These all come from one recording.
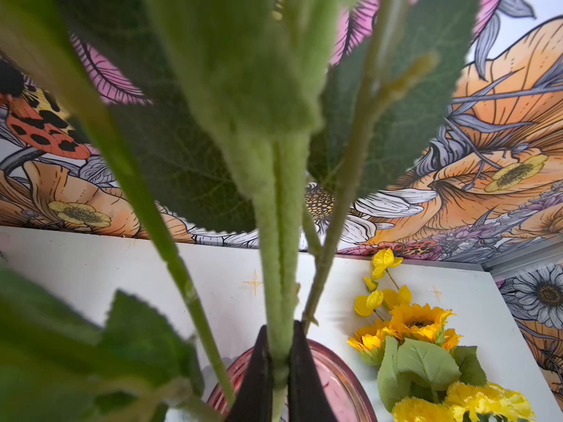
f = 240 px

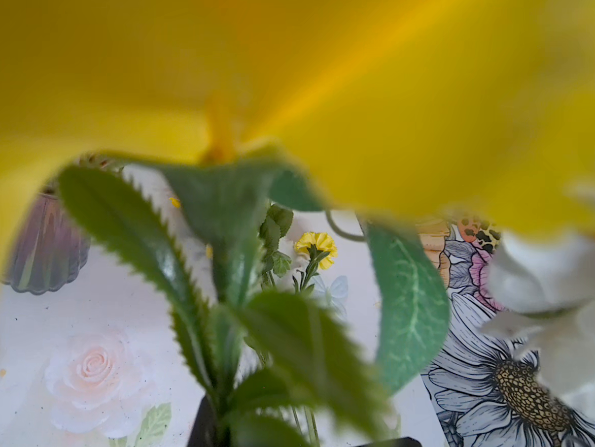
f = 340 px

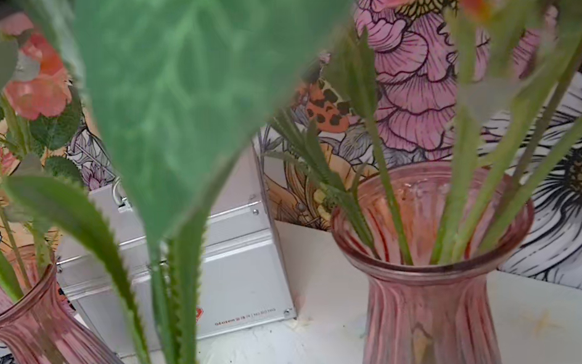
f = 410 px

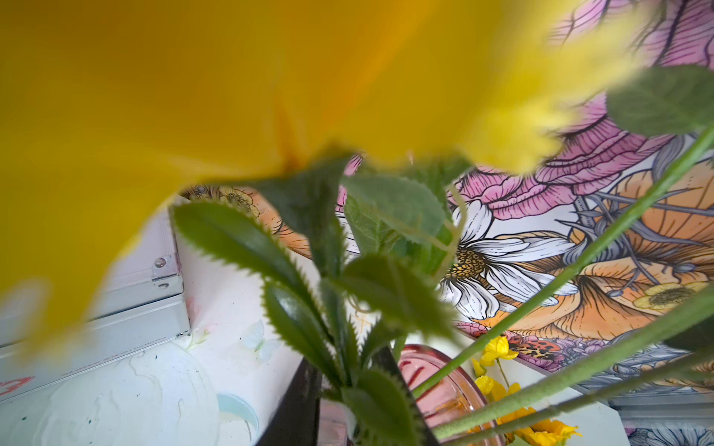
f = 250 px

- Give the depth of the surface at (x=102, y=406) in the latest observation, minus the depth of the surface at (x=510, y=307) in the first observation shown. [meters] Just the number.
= -0.346
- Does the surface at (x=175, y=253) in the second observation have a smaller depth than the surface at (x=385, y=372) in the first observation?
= yes
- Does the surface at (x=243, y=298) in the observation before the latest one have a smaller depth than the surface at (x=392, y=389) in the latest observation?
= no
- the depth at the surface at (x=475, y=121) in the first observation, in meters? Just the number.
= 0.221
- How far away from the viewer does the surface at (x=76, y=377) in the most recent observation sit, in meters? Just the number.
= 0.231
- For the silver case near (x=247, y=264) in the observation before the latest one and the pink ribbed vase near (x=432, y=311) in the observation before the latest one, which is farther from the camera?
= silver case
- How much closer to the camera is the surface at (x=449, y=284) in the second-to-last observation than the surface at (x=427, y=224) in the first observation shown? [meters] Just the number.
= 0.153
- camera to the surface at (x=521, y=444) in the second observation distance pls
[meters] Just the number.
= 0.651
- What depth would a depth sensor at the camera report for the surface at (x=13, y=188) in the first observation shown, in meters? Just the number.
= 0.244
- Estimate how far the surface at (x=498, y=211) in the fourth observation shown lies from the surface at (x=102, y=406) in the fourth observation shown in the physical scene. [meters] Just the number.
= 0.421
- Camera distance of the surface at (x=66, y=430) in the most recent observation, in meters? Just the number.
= 0.214
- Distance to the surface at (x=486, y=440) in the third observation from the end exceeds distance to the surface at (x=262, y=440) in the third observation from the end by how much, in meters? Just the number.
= 0.611
